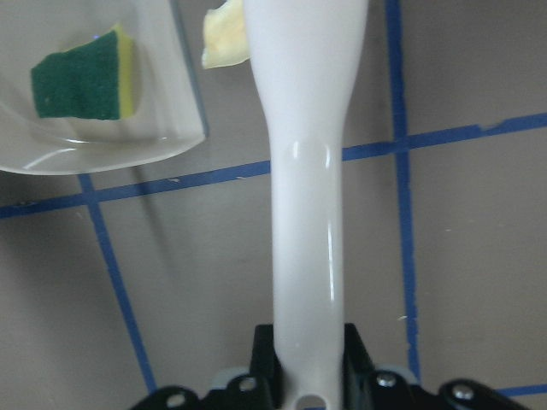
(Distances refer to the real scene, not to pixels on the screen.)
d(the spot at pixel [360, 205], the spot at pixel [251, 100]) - 11.3 centimeters
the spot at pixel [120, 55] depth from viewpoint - 26.6 centimeters
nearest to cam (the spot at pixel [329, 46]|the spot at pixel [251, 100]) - the spot at pixel [329, 46]
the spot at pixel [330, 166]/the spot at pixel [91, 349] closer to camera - the spot at pixel [330, 166]
